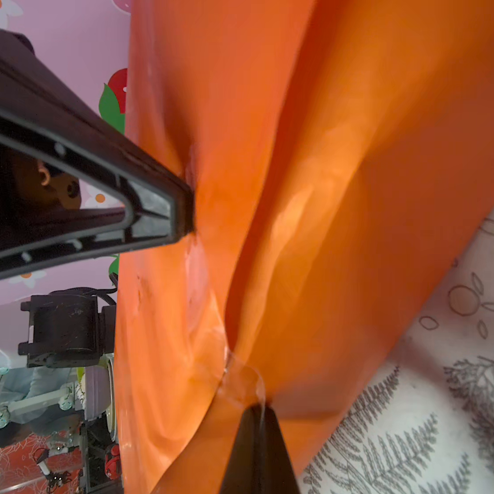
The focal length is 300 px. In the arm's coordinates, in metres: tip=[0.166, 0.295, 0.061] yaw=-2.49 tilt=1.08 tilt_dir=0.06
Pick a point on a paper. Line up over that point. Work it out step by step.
Paper: at (346, 183)
Where the gripper would land: (309, 413)
Gap right in the picture ≈ 0.046 m
Gap up in the picture ≈ 0.062 m
Picture right, in the arm's axes = (cos(yaw), sin(yaw)) = (cos(-2.49), sin(-2.49)) = (-0.795, -0.606)
Picture up, in the arm's axes = (-sin(yaw), cos(yaw)) = (0.606, -0.795)
Move = gap right * picture right + gap up * picture up = 0.046 * (-0.795, -0.606) + 0.062 * (0.606, -0.795) = (0.001, -0.077) m
Target = tip + move = (0.166, 0.295) + (0.001, -0.077) = (0.167, 0.218) m
Distance to move = sqrt(0.001^2 + (-0.077)^2) = 0.077 m
Already lined up (within 0.02 m)? 0.077 >= 0.02, so no
